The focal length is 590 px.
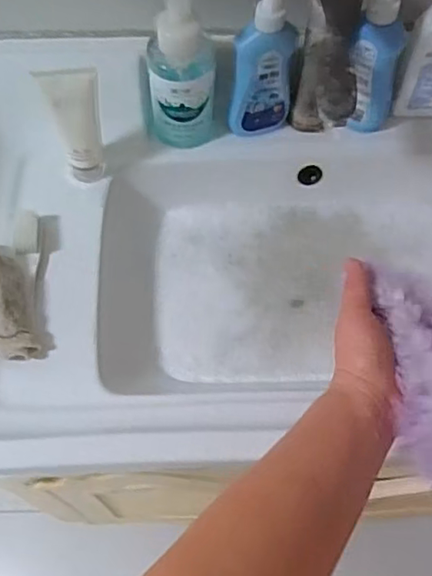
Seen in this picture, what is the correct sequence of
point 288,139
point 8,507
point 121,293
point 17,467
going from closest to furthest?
1. point 17,467
2. point 121,293
3. point 288,139
4. point 8,507

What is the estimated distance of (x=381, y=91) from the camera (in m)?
0.650

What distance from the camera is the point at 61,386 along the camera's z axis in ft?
1.894

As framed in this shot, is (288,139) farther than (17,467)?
Yes

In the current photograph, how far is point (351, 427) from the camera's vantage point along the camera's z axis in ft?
1.202

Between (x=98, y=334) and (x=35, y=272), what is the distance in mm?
94

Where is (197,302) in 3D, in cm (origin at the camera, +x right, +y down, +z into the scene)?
(-2.1, 1.7, 68.7)

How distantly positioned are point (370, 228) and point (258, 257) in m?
0.153

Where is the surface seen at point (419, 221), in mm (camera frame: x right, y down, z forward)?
(255, -83, 749)

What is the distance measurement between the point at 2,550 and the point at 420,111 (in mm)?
1293

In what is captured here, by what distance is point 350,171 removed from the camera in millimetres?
736

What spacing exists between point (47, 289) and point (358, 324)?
33.3cm

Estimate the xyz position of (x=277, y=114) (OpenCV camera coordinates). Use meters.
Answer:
(0.070, -0.197, 0.683)

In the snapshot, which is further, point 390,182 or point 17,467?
point 390,182

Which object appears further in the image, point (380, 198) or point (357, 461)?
point (380, 198)

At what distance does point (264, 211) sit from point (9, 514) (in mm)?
1030

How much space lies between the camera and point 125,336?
24.34 inches

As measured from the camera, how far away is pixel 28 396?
56.1 cm

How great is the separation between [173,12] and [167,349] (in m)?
0.339

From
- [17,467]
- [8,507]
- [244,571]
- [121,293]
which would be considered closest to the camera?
[244,571]

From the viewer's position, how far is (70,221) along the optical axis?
0.647m

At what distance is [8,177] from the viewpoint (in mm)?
646

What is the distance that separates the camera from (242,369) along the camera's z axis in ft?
2.177
